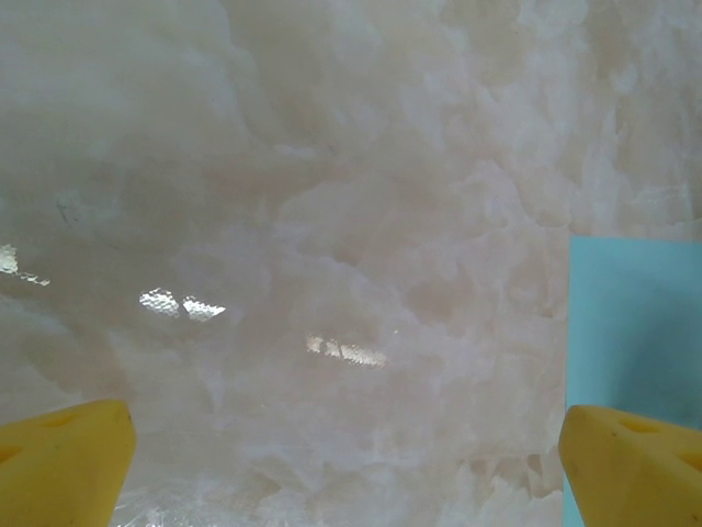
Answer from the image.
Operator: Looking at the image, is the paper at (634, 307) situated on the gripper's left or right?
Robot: right
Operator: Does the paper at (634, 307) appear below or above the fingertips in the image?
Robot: above
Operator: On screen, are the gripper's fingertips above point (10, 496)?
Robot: yes
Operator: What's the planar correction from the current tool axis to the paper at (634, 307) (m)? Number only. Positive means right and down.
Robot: [0.160, 0.053]
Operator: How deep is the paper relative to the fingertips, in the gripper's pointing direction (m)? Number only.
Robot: 0.136
